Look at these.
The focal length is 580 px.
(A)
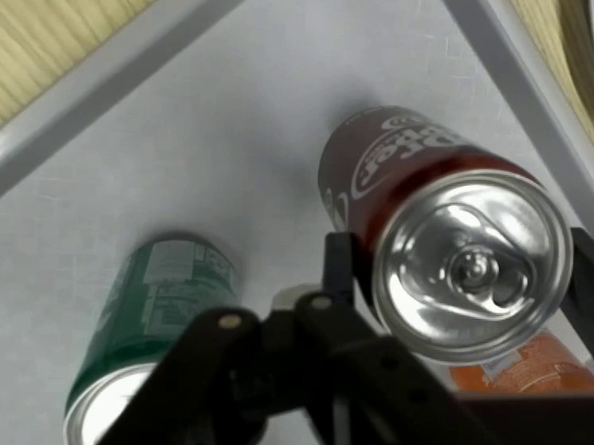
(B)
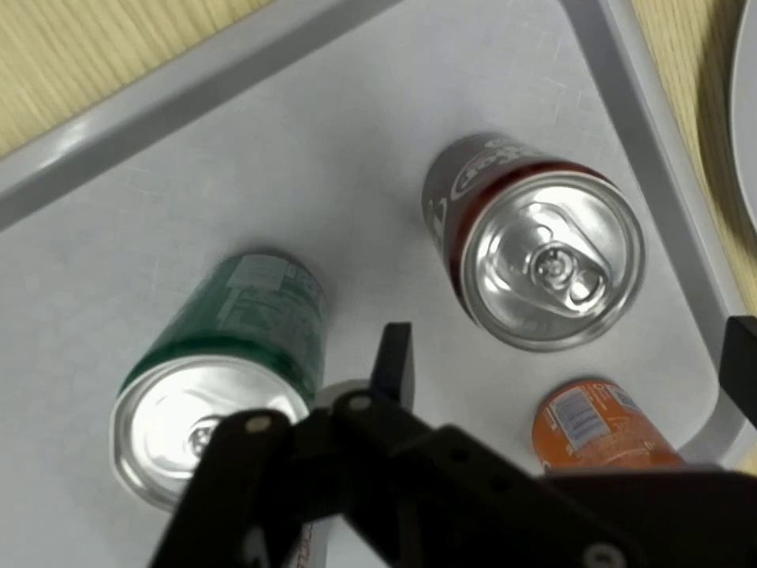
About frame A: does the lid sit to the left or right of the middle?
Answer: Right.
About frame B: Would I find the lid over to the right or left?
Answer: Right.
